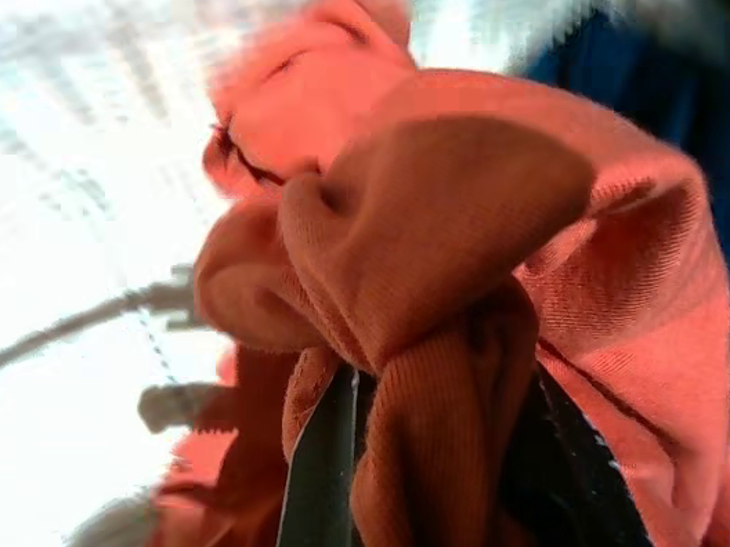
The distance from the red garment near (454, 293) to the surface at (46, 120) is 14.3cm.
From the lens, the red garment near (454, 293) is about 7.7cm away.
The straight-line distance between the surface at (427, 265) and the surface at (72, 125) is 13.8cm.
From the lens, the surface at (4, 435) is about 16.3cm away.
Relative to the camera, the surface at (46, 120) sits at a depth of 15.9cm.
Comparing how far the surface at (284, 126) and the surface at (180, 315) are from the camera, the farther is the surface at (180, 315).
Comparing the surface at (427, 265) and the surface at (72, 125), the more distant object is the surface at (72, 125).
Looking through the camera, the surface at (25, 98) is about 15.1cm away.
